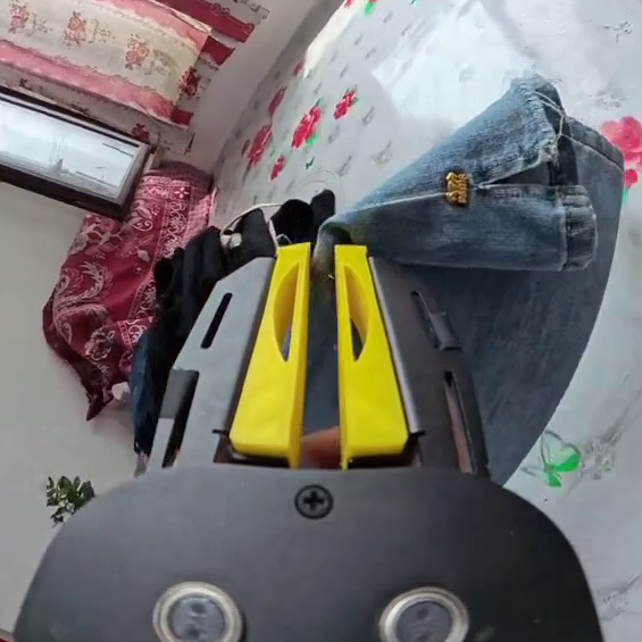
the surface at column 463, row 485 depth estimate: 0.053 m
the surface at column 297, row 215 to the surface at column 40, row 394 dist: 1.801 m
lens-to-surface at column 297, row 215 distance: 0.626 m
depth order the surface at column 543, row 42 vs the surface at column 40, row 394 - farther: the surface at column 40, row 394
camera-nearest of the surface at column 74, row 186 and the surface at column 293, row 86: the surface at column 293, row 86
